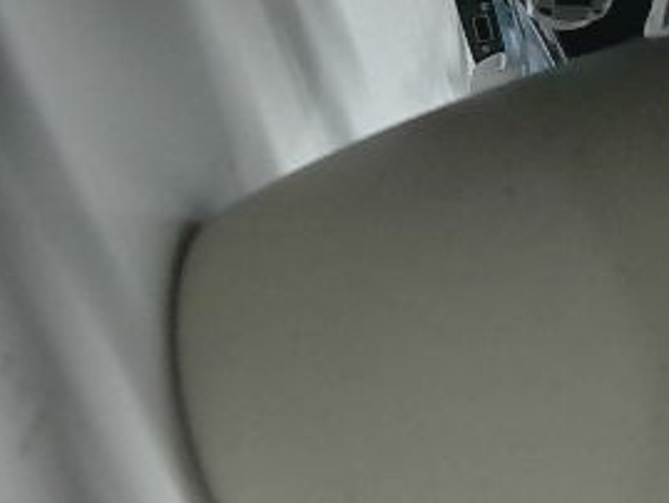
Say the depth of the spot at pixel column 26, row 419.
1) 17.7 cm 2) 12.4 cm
2
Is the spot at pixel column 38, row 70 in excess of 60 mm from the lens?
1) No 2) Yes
2
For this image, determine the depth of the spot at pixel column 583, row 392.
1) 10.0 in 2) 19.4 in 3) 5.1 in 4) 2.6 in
3
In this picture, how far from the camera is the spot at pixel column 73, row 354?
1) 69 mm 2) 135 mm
2
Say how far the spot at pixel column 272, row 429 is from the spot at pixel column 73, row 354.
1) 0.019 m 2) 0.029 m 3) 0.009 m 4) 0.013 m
2
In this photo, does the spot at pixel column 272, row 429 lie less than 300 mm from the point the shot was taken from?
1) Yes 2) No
1
